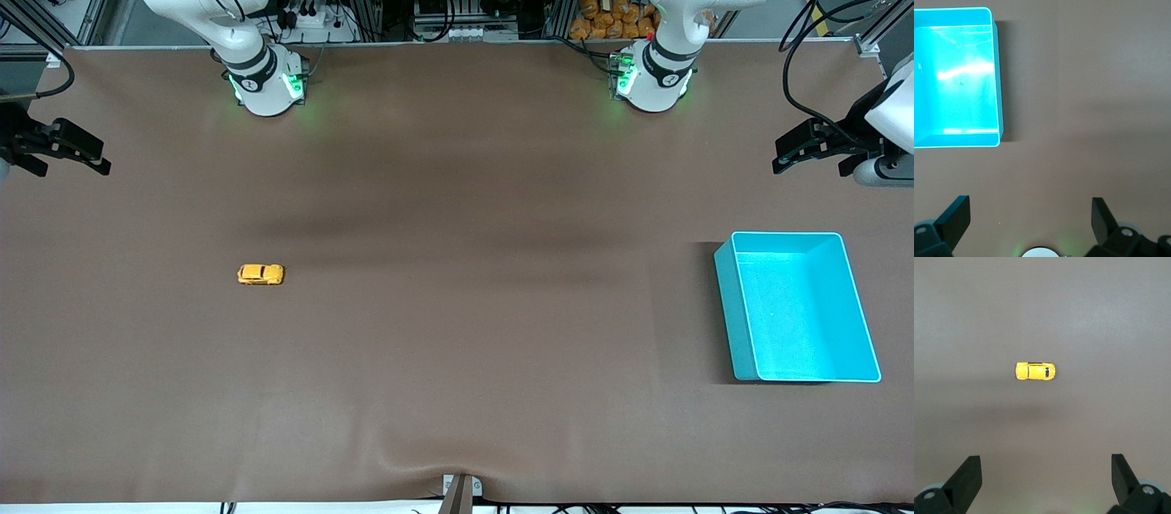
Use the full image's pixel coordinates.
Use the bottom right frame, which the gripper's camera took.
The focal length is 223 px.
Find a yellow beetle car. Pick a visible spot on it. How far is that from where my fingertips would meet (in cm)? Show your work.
Where the fingertips would meet: at (1046, 458), depth ≈ 16.4 cm
Yellow beetle car: at (1035, 370), depth ≈ 56.8 cm
Ahead = object depth - fingertip depth = 56.8 - 16.4 = 40.4 cm
Right of the fingertips ≈ -5.5 cm
Down from the fingertips ≈ -7.6 cm
Distance = √(ahead² + right² + down²) = √(40.4² + (-5.5)² + (-7.6)²) = 41.5 cm
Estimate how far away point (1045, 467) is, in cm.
64.8
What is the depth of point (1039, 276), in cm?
57.3
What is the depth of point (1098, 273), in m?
0.569
